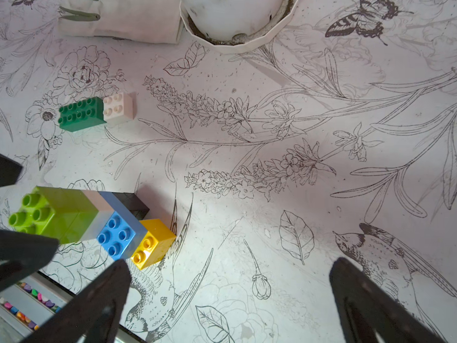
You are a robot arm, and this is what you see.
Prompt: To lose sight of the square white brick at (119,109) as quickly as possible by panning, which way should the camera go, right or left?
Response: right

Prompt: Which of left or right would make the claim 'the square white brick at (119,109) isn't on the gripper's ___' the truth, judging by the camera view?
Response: right

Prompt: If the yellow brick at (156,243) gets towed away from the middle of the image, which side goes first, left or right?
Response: left

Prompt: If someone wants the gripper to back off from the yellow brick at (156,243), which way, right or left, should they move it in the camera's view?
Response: right

